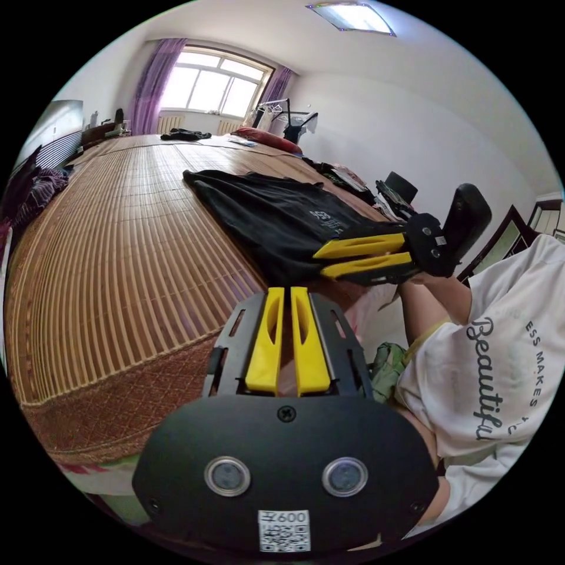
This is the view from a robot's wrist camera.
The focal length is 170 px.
depth check: point 360,168 vs point 224,176, which is farther
point 360,168

How far does point 395,180 lie from the point of view of this shot? Give it in m.
2.41 m

i need the depth for point 374,162
Give it in m.
2.91 m

Which is farther away in this picture, point 291,270 or point 327,166?
point 327,166

